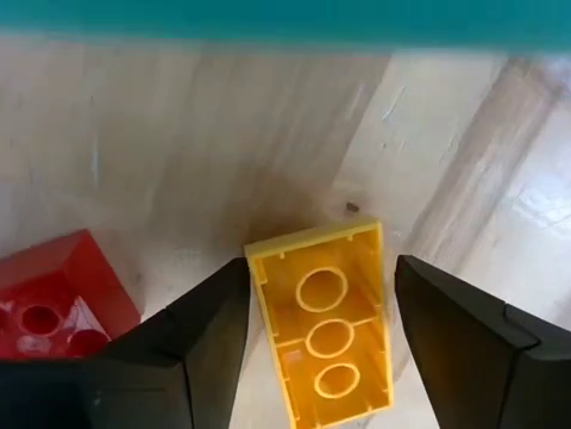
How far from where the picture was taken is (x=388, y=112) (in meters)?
0.10

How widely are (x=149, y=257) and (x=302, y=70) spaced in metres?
0.06

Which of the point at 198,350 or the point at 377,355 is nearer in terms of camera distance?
the point at 198,350

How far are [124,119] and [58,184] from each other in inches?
0.89

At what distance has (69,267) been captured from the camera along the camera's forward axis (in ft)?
0.28

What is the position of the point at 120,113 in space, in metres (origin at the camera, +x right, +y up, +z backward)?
(-0.038, 0.023, -0.090)

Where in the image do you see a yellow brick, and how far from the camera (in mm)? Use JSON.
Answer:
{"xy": [325, 322], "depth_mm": 102}

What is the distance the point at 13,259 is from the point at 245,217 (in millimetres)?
57

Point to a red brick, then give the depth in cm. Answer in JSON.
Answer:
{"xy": [29, 303], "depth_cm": 8.3}

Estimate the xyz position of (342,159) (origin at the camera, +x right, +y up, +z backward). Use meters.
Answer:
(0.015, 0.015, -0.105)

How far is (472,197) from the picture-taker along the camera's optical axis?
11.9 cm

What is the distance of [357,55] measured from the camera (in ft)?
0.31

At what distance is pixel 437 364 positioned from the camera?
0.08 metres

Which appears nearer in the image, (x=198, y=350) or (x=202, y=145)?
(x=198, y=350)

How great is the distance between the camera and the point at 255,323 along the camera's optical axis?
0.12 metres

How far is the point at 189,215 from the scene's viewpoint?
10.3 cm

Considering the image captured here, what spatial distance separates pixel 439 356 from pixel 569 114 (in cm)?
8.6

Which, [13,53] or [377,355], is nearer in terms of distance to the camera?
[13,53]

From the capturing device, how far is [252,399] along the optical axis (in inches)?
5.29
